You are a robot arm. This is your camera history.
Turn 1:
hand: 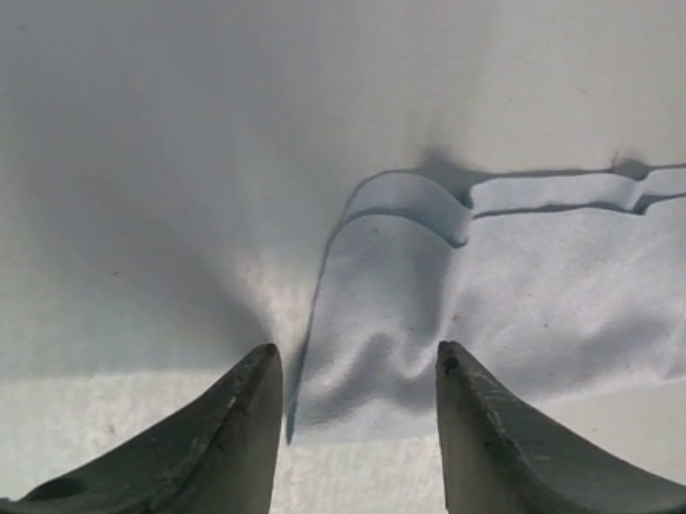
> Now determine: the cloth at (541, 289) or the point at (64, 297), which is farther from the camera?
cloth at (541, 289)
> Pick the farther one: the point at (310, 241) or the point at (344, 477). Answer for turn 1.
point at (344, 477)
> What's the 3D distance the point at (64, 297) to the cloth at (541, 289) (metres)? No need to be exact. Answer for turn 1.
0.11
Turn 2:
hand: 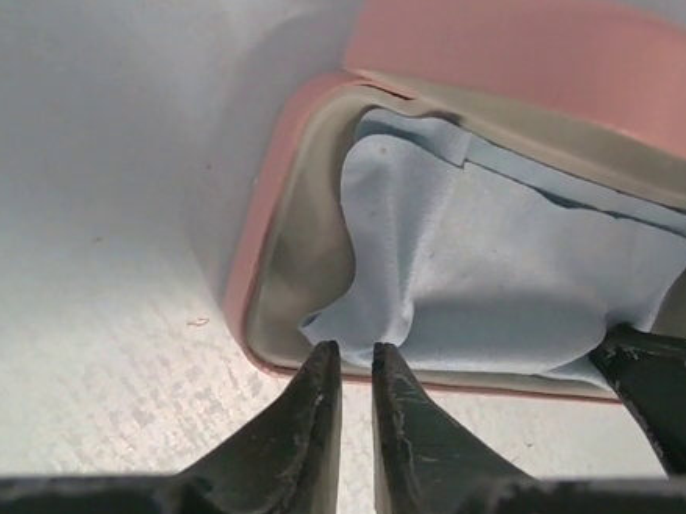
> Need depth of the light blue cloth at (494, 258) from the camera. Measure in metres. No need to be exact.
0.18
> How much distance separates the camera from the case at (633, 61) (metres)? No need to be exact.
0.08
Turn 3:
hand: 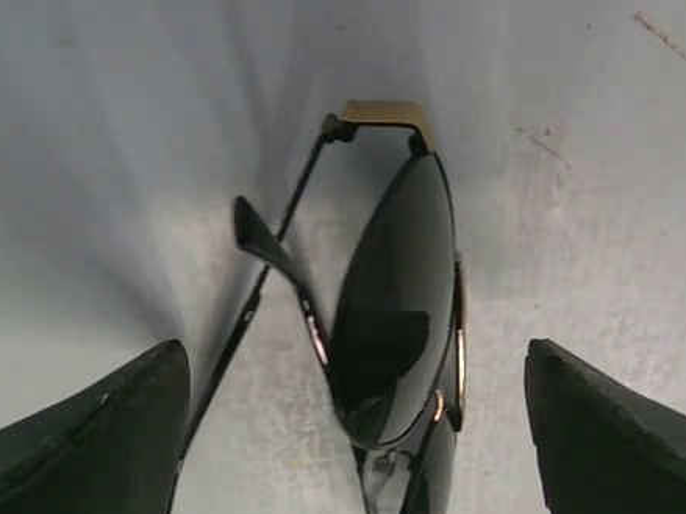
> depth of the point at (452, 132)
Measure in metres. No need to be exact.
0.13
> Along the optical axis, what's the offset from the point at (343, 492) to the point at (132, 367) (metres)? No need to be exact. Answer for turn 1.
-0.05
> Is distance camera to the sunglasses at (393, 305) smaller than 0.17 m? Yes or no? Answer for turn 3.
Yes
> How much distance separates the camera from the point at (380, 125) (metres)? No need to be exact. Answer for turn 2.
0.15
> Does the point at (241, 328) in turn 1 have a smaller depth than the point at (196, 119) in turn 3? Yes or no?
No
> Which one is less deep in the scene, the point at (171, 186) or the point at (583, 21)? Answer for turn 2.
point at (583, 21)
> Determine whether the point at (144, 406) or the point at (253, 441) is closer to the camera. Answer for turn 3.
point at (144, 406)
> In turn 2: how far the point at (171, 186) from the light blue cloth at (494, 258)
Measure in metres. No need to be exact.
0.09
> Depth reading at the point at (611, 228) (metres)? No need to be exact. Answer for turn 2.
0.20
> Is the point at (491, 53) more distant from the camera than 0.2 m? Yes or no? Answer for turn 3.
No
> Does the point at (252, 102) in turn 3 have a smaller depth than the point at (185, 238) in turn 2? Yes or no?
Yes
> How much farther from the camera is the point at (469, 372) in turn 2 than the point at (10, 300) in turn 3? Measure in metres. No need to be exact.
0.05
